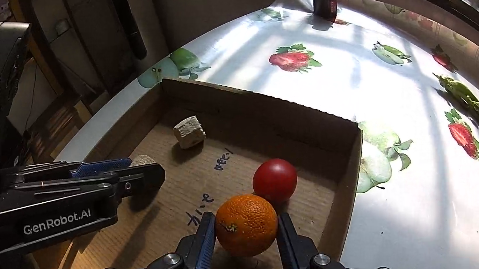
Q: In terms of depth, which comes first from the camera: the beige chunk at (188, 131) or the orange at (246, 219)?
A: the orange
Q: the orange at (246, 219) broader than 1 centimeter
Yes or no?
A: yes
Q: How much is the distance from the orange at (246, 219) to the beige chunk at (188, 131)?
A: 103 millimeters
